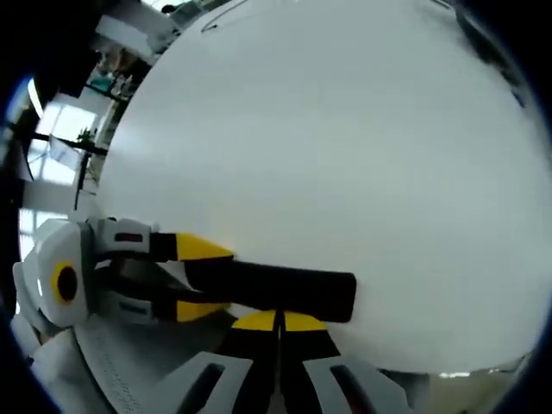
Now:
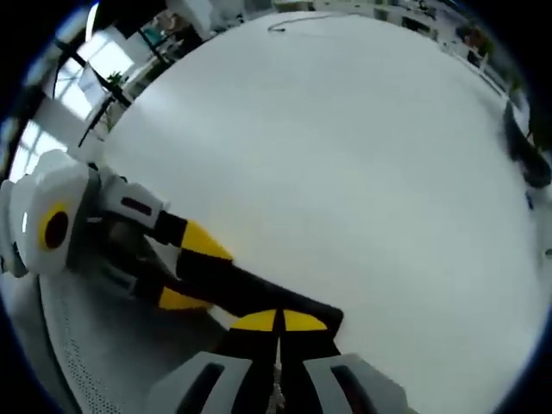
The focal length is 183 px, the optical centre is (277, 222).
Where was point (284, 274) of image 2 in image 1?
[286, 253]
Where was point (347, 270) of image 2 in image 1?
[348, 228]
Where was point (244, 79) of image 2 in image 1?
[194, 85]
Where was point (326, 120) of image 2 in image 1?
[279, 89]
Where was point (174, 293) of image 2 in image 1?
[190, 304]
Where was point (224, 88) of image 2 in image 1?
[179, 101]
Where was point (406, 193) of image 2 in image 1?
[385, 128]
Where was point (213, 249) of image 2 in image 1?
[210, 251]
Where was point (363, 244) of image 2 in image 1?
[356, 196]
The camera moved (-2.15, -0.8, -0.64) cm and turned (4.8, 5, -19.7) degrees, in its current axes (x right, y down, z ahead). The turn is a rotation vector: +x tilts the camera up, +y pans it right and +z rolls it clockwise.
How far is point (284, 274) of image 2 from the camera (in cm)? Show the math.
In image 1: (286, 253)
Lens distortion: small
With the camera's turn undone = (286, 253) rotated by (-4.8, -5, 19.7) degrees = (256, 267)
Parallax in x = 256 − 284 = -28 px
Pixels from centre = 256 − 277 = -21 px
Depth = (focal length × move right − pixels from centre × move ahead) ÷ parallax = (183 × (-2.15) − (-21) × (-0.64)) ÷ (-28) = (-393.45 − 13.44) ÷ (-28) = -406.89 ÷ (-28) = 14.5 cm
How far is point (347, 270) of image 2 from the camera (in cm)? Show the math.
In image 1: (348, 228)
Lens distortion: too large to triangulate
Depth by eye ≈ 13.5 cm
